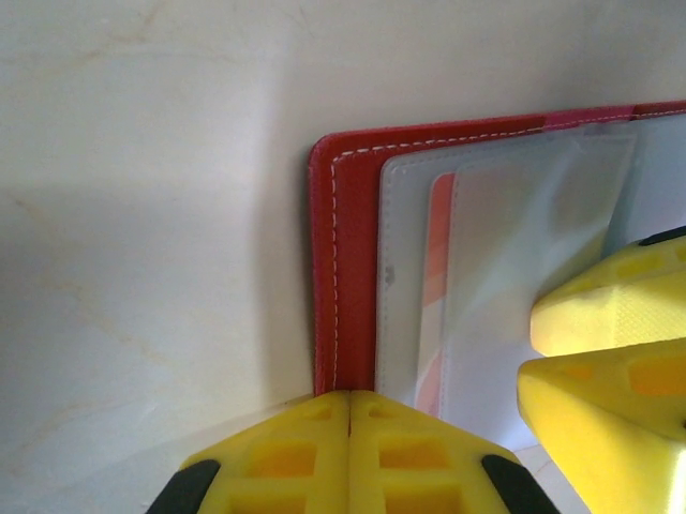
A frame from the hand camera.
Operator: How far above or below the gripper's pointing line does the open red card holder near <341, 237> sit in the in-hand camera in millimetres? Roughly is fine. Tell me briefly.
Robot: 43 millimeters up in the wrist view.
Operator: What lateral offset separates the open red card holder near <341, 237> from the gripper's fingertips in millimetres? Roughly is fine. Tell me briefly.
Robot: About 2 millimeters left, I think.
